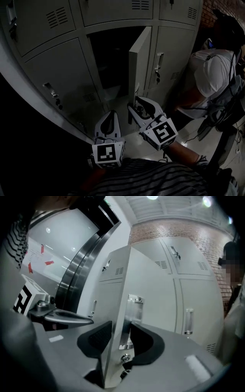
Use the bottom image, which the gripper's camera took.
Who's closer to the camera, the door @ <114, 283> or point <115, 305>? Point <115, 305>
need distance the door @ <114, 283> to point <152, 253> 361 mm
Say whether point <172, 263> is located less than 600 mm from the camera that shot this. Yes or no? Yes
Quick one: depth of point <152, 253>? 342 mm
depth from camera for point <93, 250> 468 mm
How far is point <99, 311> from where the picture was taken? 396 mm
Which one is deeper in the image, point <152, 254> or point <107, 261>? Point <107, 261>
